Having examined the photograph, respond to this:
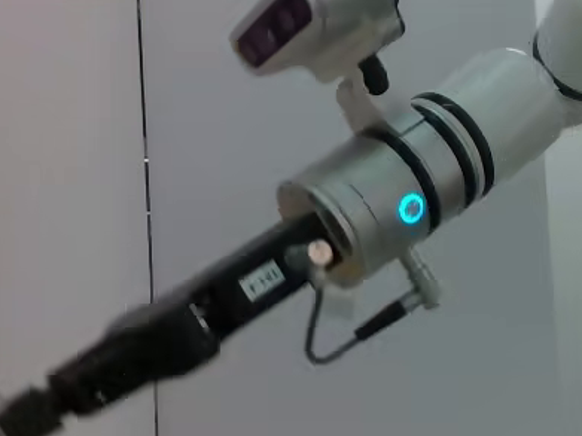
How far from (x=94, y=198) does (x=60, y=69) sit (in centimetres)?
11.7

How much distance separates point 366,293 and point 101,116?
0.299 m

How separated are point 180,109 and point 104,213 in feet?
0.469

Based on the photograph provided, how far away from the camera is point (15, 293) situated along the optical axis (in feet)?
2.392

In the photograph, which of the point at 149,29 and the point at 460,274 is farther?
the point at 149,29

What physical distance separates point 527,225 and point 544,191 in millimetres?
34

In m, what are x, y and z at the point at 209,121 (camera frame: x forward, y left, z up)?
(0.922, 0.081, 0.097)

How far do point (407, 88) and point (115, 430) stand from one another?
420mm

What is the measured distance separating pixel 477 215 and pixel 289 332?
0.213 m

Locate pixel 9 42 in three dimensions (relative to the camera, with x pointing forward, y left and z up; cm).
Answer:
(75.3, 22.3, 13.9)

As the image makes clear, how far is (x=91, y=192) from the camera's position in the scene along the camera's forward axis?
84.3 centimetres

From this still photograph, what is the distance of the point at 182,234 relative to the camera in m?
0.920

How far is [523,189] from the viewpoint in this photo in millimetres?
822

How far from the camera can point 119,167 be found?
2.924 ft

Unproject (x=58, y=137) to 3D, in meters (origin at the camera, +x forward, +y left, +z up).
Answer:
(0.803, 0.198, 0.068)

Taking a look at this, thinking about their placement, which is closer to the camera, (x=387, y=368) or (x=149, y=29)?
(x=387, y=368)

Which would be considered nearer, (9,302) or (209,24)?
(9,302)

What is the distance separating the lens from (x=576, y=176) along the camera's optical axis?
2.245 meters

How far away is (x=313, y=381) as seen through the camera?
86.6 centimetres

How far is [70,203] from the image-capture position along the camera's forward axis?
0.811 m

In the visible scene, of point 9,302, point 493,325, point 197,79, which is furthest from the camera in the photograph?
point 197,79

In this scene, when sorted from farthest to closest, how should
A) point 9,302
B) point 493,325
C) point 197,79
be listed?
1. point 197,79
2. point 493,325
3. point 9,302

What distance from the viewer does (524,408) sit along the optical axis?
804 millimetres
